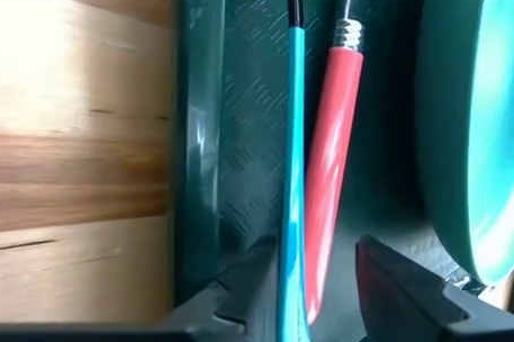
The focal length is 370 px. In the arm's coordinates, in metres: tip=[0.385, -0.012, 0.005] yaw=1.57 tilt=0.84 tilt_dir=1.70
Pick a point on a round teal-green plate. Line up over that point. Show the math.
Round teal-green plate: at (503, 131)
Going straight down, the gripper lands at: (316, 250)
Offset right in the picture ≈ 0.207 m
Offset up in the picture ≈ 0.021 m
Picture right, in the arm's axes = (cos(yaw), sin(yaw)) = (cos(1.57), sin(1.57)) = (0.001, 1.000)
Picture up, in the arm's axes = (-sin(yaw), cos(yaw)) = (-1.000, 0.001)
Move = offset right × picture right + offset up × picture up = 0.207 × (0.001, 1.000) + 0.021 × (-1.000, 0.001) = (-0.021, 0.207) m
Target = tip + move = (0.385, -0.012) + (-0.021, 0.207) = (0.364, 0.195) m
Length of the move = √((-0.021)² + 0.207²) = 0.208 m
Lined up before the move (within 0.02 m)? 0.208 ≥ 0.02, so no
